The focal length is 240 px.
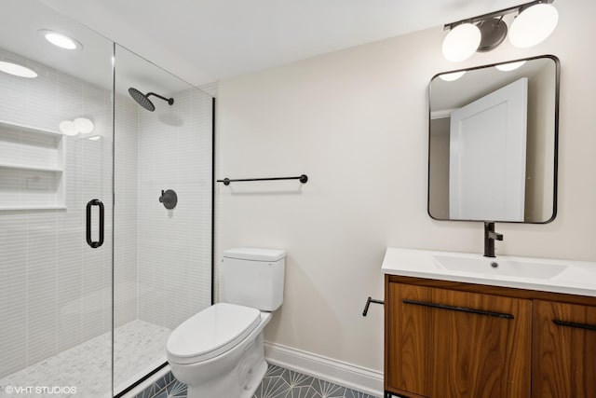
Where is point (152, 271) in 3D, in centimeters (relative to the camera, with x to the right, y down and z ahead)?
(-112, 56, 184)

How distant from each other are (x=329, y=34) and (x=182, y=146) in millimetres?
1306

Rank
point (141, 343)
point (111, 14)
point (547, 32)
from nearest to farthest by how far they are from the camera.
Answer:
point (547, 32)
point (111, 14)
point (141, 343)

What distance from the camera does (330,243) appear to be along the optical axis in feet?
5.06

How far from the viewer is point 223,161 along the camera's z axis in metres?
1.89

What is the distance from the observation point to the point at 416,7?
1.18m

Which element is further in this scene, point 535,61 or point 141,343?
point 141,343

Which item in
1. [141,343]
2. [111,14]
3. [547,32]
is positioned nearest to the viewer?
[547,32]

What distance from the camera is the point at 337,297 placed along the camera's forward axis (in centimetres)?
152

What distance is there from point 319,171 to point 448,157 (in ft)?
2.39

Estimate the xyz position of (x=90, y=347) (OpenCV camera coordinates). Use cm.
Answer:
(-128, 92, 148)

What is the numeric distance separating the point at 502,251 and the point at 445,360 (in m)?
0.64

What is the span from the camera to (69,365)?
140 cm

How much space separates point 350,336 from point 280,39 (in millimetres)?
1857

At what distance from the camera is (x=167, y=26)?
1.33 meters

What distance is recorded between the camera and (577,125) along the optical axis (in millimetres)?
1079

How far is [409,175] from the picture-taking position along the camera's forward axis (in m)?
1.36

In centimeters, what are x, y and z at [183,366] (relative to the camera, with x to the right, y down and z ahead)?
(-50, 74, 105)

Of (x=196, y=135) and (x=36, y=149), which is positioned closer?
(x=36, y=149)

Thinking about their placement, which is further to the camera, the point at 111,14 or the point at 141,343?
the point at 141,343

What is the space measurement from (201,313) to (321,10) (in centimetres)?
178

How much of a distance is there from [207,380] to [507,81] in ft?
6.85

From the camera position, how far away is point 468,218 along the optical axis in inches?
48.9
